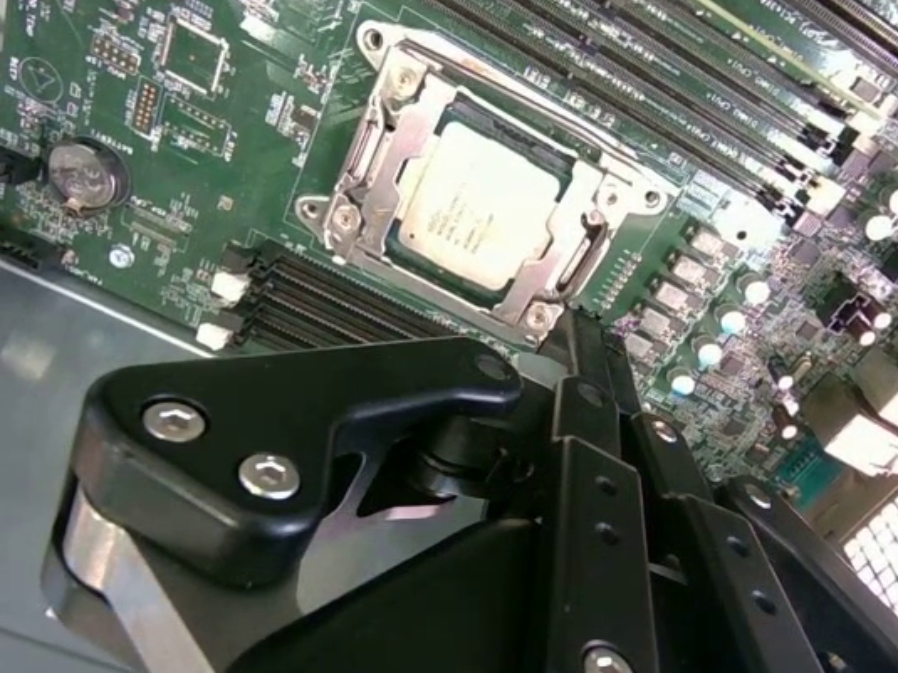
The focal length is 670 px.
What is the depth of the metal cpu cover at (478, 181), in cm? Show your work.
True size ≈ 7.5 cm
Endpoints: (416, 294), (531, 87)
Size in the image = √((531 − 416)² + (294 − 87)²) = 237 px
Depth = focal length × true size / size in the image = 670 × 7.5 / 237 = 21.2 cm
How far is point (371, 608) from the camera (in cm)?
6.7
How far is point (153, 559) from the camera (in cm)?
6.8
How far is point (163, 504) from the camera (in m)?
0.07
